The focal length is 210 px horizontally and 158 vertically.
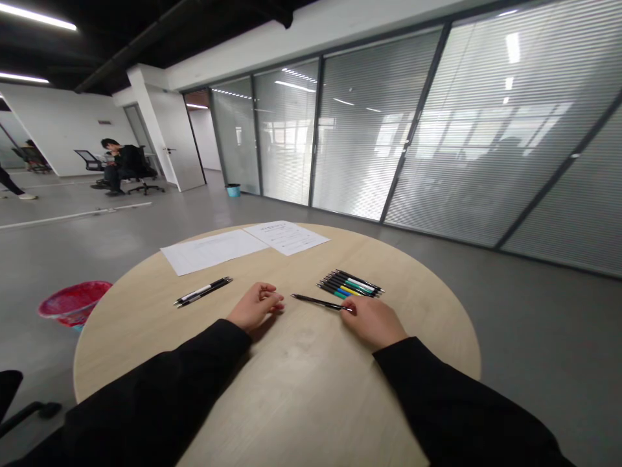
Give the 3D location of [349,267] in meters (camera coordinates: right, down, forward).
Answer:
(0.114, 0.137, 0.642)

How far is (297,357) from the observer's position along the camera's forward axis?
349 millimetres

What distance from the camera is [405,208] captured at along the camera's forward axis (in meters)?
3.259

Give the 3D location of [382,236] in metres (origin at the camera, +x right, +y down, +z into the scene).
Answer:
(0.850, 0.047, 2.596)

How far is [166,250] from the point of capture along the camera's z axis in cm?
64.8

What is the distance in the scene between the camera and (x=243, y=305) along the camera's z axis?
36.7 cm

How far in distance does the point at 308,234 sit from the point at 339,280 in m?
0.323

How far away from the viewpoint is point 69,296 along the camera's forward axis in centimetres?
101.7

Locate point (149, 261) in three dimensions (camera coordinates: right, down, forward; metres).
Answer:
(-0.485, 0.112, 0.575)

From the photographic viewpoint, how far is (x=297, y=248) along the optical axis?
0.713 m

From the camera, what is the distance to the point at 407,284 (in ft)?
1.886

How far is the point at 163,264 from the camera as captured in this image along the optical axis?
1.880 ft

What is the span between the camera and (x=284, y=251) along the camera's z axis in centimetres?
68.8
